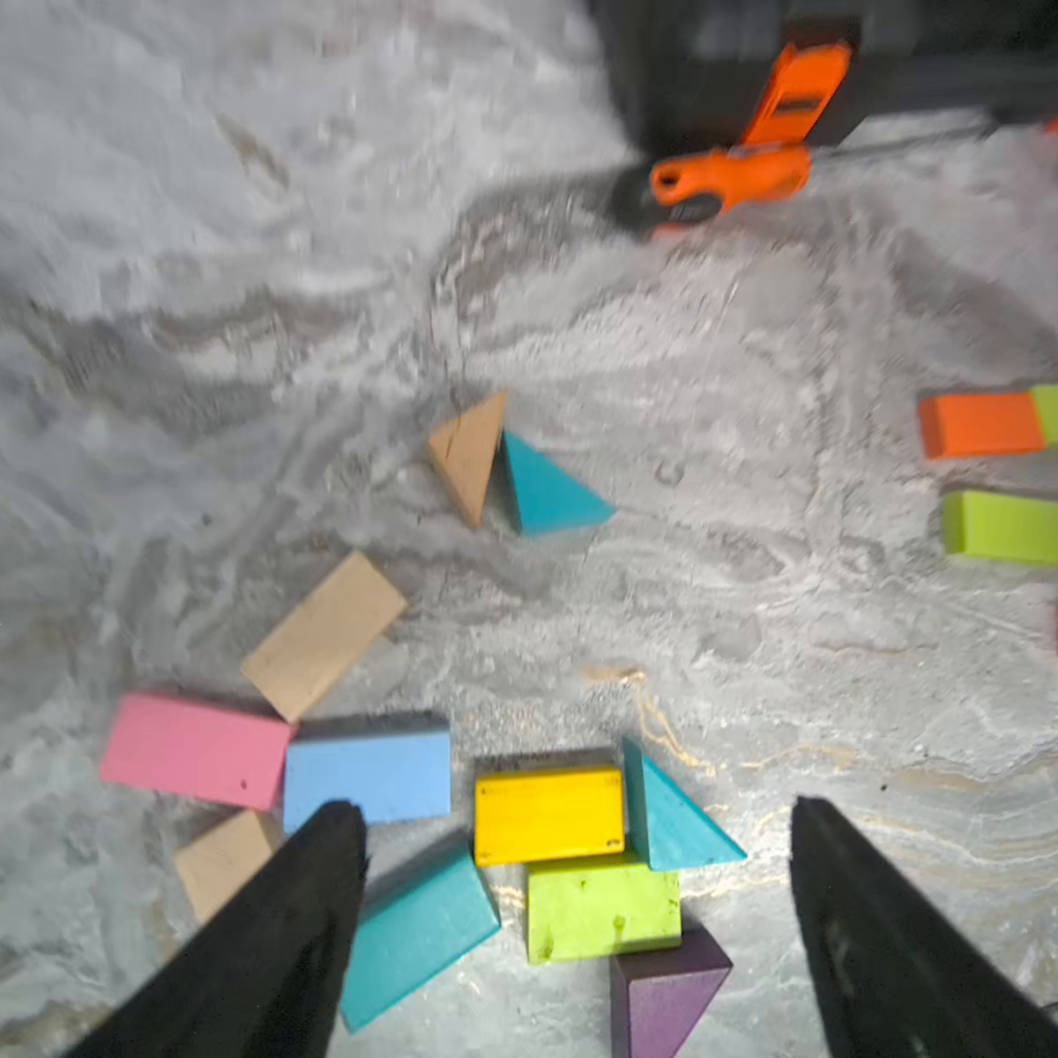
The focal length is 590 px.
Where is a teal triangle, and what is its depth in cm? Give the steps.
Position in the image: (670, 821)
Endpoints: (632, 849), (688, 795)
Apparent size = √((688 − 632)² + (849 − 795)²) = 78 px
True size ≈ 3.1 cm
Depth = focal length × true size ÷ apparent size = 590 × 3.1 ÷ 78 = 23.4 cm
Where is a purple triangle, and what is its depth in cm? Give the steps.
Position in the image: (661, 999)
Endpoints: (612, 994), (715, 993)
Apparent size = √((715 − 612)² + (994 − 993)²) = 103 px
True size ≈ 3.8 cm
Depth = focal length × true size ÷ apparent size = 590 × 3.8 ÷ 103 = 21.8 cm
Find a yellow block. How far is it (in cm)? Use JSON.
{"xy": [547, 816], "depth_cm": 23.4}
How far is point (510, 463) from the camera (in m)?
0.243
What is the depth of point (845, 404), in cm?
30.9
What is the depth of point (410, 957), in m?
0.218
